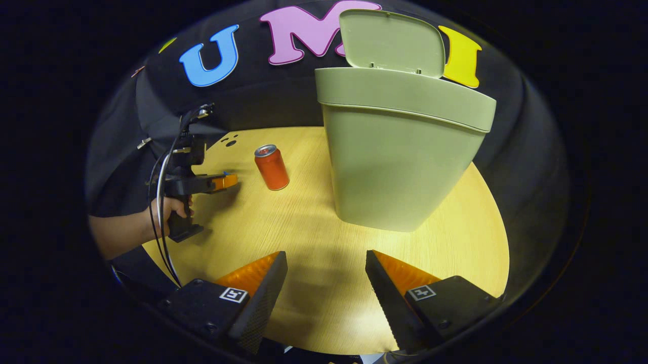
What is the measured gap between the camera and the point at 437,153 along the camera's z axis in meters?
0.129

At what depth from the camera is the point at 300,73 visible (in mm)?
385

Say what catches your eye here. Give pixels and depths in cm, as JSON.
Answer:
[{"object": "round wooden table", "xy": [314, 237], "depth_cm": 28.7}, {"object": "green bin", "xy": [400, 151], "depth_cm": 14.7}, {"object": "pop can", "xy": [272, 167], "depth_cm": 34.5}]

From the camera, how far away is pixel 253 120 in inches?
24.71

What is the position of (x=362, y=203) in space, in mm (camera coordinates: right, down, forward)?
(58, 29, 238)

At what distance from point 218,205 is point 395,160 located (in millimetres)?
433

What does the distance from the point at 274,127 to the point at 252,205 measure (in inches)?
18.45

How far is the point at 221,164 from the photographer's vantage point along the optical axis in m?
0.534

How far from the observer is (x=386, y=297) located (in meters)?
0.081

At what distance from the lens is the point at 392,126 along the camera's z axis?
128mm

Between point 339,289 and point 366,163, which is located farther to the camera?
point 339,289

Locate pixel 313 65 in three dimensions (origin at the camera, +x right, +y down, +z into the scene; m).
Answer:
(-0.032, -0.403, 0.353)

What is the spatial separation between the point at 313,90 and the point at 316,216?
17.34 inches

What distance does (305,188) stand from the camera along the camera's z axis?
0.387 meters

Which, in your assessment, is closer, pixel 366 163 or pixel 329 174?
pixel 366 163

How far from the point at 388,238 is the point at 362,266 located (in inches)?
2.83

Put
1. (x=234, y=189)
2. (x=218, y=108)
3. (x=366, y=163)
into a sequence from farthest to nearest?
(x=218, y=108) > (x=234, y=189) > (x=366, y=163)

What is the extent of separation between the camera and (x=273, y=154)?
0.330 m
